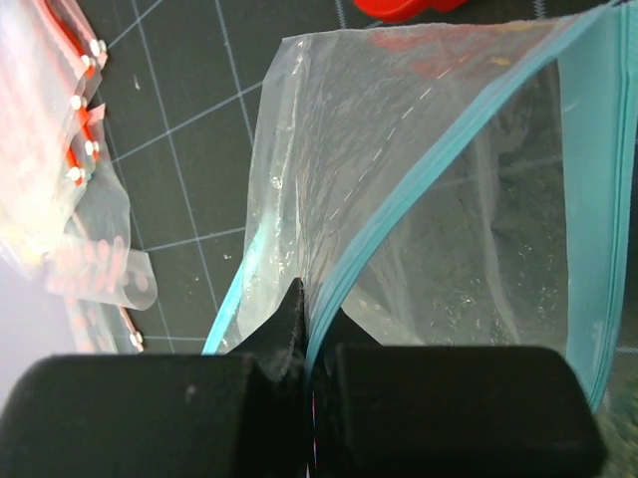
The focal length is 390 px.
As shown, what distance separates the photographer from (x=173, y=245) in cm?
41.8

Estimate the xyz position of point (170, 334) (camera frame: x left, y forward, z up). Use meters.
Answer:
(0.176, 0.461, -0.110)

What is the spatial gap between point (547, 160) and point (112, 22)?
1.381 ft

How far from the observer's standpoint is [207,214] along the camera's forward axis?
37.6cm

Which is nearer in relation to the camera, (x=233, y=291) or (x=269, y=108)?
(x=269, y=108)

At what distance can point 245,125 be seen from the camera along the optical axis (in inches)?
12.76

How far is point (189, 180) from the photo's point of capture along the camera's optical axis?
37.9 cm

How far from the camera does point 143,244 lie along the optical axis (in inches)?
17.71

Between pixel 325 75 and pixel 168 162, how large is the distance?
21.1 cm

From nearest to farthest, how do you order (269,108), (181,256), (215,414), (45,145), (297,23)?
(215,414) < (297,23) < (269,108) < (181,256) < (45,145)

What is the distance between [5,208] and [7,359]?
0.22 m

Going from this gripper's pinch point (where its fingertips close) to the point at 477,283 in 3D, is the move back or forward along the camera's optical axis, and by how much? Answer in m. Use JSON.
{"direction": "forward", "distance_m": 0.098}

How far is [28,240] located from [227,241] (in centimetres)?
40.0

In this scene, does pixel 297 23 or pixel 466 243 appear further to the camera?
pixel 297 23

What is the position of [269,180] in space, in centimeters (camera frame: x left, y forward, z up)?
(4.0, 31.0, 4.8)

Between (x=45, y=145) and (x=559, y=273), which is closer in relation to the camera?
(x=559, y=273)

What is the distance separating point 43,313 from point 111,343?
0.15 m

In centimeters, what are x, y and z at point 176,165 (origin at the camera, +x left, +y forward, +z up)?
(14.1, 38.6, 7.4)

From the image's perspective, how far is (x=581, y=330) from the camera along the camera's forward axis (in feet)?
0.71

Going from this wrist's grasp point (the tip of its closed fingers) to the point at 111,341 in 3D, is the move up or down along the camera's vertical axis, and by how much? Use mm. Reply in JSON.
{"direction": "down", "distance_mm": 122}

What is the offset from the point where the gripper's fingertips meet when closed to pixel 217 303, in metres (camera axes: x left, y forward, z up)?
(0.101, 0.249, -0.045)

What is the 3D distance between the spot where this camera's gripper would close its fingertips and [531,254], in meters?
0.15

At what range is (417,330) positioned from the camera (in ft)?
0.92

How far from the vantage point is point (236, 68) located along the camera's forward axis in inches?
12.41

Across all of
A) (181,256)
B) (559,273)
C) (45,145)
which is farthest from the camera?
(45,145)

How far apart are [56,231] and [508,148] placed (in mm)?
589

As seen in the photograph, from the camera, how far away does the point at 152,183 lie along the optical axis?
1.361 feet
